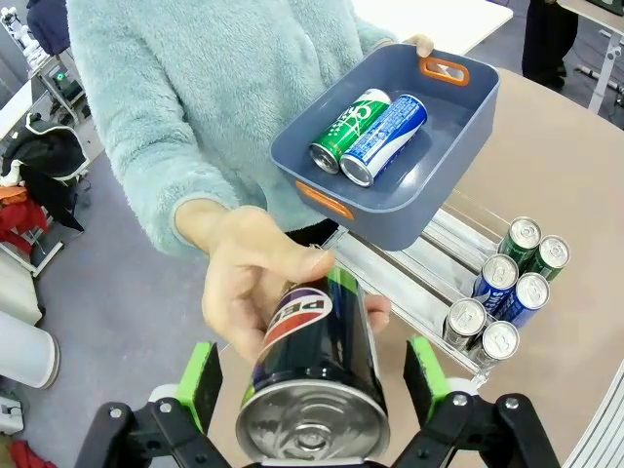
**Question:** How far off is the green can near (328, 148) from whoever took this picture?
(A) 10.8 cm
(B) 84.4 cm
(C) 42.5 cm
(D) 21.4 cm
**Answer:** (C)

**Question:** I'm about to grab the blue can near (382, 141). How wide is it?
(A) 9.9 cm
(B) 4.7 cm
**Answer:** (B)

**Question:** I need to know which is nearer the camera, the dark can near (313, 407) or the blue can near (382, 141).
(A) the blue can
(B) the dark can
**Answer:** (B)

